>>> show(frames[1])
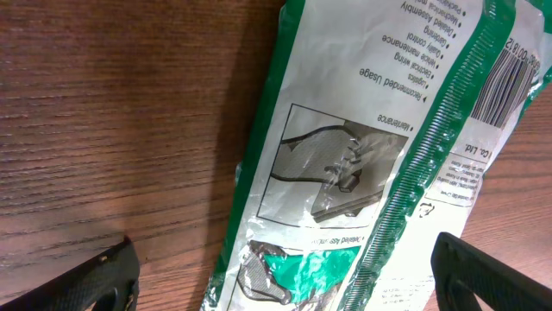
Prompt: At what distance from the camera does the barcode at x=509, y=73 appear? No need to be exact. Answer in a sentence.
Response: Measured from the camera, the barcode at x=509, y=73 is 11 cm away.

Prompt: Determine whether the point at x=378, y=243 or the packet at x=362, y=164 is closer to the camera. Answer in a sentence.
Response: Between the point at x=378, y=243 and the packet at x=362, y=164, the one closer to the camera is the packet at x=362, y=164.

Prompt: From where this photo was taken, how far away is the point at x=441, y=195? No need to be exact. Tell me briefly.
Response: The point at x=441, y=195 sits 13 cm from the camera.

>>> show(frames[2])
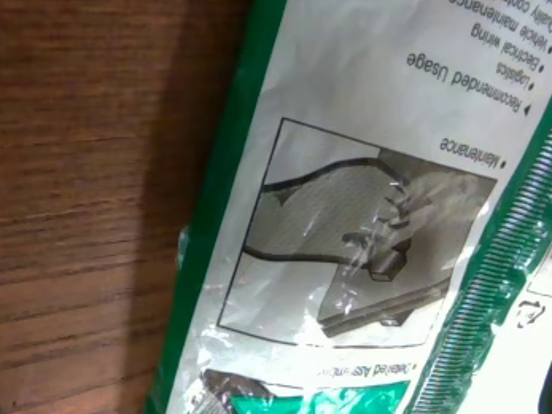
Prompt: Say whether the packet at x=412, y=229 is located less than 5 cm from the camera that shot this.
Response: no

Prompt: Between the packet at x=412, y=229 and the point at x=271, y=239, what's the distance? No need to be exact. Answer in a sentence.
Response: distance from the packet at x=412, y=229 to the point at x=271, y=239 is roughly 3 cm

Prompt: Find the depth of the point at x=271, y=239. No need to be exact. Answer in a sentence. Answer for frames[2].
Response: Seen from the camera, the point at x=271, y=239 lies at a depth of 9 cm.

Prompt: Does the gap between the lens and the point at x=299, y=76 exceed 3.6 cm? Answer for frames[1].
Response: yes

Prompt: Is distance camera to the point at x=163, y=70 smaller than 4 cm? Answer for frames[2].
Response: no

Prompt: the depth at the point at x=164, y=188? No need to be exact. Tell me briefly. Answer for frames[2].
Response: The depth of the point at x=164, y=188 is 10 cm.

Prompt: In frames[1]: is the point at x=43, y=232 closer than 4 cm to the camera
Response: no

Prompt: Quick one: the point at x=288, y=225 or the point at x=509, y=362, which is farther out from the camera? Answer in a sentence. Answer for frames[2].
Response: Comparing how far the point at x=509, y=362 and the point at x=288, y=225 are from the camera, the farther is the point at x=509, y=362.

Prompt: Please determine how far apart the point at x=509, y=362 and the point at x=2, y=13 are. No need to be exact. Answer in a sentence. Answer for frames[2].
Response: From the point at x=509, y=362 to the point at x=2, y=13 it is 14 cm.

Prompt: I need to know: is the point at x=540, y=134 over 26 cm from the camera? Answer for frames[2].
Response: no

